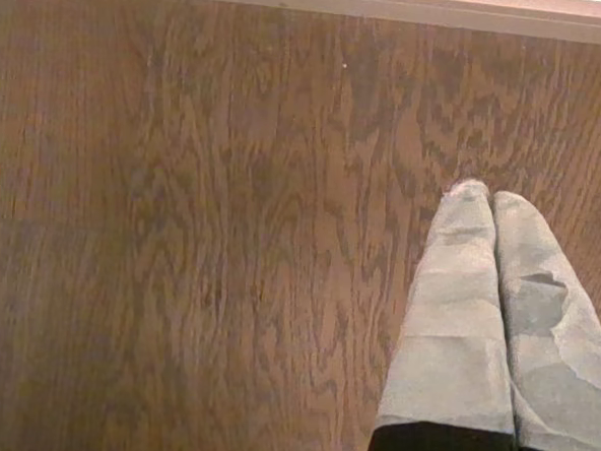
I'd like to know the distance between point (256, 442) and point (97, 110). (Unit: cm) ~33.8 cm
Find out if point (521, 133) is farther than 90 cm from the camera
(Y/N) N
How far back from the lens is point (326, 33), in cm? It's 62.1 cm away.
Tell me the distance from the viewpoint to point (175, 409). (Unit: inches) Roughly 24.3 in from the viewpoint.
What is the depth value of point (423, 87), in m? Roughly 0.604 m.
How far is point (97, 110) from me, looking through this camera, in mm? 650 mm or so.
